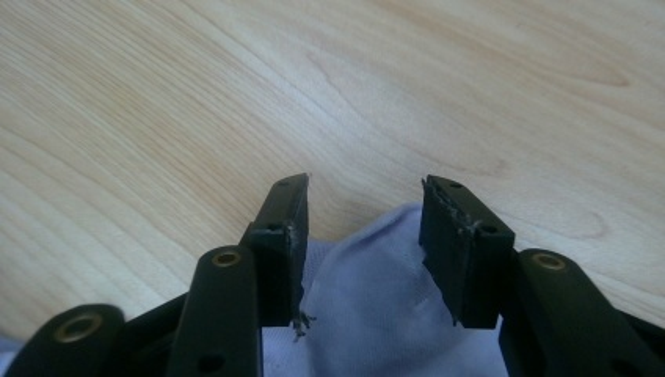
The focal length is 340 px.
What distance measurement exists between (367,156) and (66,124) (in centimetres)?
13.6

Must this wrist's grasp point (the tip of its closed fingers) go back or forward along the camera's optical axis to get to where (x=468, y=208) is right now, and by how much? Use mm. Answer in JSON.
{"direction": "back", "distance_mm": 31}

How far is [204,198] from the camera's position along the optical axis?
141 millimetres

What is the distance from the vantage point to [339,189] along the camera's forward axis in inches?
5.46

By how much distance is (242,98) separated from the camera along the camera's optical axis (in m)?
0.15

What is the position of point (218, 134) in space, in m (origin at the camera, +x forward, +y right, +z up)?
(0.148, -0.049, 0.023)

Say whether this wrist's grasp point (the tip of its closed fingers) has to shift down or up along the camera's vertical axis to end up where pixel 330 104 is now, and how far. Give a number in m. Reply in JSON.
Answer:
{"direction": "up", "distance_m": 0.043}

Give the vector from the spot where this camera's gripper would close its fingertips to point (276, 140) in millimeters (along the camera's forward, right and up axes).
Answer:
(33, -32, 27)

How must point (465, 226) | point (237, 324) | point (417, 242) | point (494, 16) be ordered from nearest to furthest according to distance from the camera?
point (237, 324) < point (465, 226) < point (417, 242) < point (494, 16)

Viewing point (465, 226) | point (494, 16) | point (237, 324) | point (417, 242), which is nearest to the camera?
point (237, 324)

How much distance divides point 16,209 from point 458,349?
0.18 metres

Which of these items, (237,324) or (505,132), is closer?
(237,324)

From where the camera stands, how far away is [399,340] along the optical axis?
0.11 metres

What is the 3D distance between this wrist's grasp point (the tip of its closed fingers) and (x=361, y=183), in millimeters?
28

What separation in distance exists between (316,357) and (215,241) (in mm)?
58

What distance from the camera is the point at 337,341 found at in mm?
102

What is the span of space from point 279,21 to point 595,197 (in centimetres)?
15.5

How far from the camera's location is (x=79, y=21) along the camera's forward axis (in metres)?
0.17

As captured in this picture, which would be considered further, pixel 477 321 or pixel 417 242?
pixel 417 242

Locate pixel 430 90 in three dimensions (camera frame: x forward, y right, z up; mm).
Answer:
(148, 43, 43)

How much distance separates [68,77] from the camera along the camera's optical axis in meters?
0.16

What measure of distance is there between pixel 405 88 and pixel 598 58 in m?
0.09

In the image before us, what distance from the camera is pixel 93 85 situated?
0.16 meters

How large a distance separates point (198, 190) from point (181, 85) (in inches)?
2.03

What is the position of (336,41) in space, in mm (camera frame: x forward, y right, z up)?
(157, 2, 68)

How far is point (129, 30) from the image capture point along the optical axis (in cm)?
16.5

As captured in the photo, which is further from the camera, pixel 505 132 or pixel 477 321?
pixel 505 132
